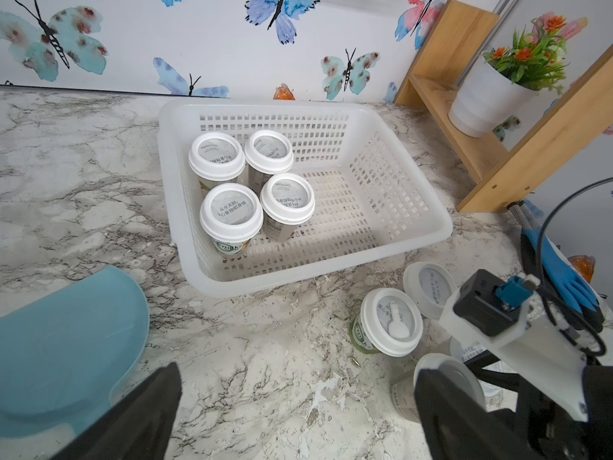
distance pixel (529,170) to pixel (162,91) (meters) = 0.718
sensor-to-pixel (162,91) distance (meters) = 0.498
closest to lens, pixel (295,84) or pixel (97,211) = pixel (97,211)
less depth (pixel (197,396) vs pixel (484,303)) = pixel (484,303)
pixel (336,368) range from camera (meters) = 0.315
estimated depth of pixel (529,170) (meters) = 0.503
